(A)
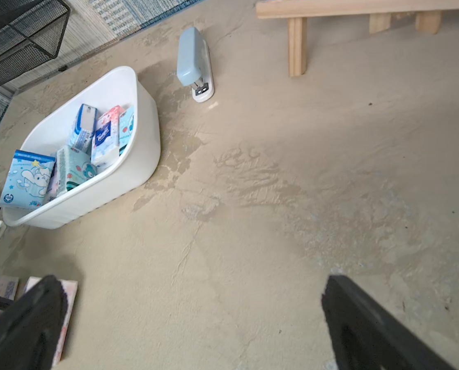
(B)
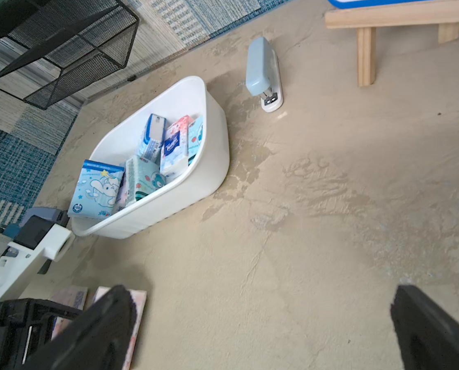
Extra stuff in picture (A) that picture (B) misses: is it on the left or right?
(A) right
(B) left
A

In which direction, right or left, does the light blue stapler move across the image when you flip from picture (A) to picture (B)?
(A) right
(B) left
A

